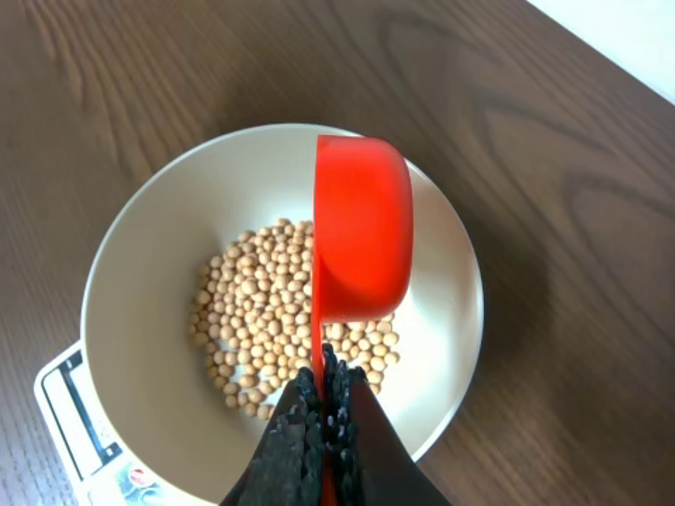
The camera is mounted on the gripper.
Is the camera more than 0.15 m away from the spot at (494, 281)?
Yes

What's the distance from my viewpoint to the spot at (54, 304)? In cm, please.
It's roughly 29.7 cm from the lens.

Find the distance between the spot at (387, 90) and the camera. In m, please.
Looks like 0.354 m.

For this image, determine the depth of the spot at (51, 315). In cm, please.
The depth is 29.4 cm.

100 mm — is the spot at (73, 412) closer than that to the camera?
No

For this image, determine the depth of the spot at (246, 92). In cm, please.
That's 36.0 cm.

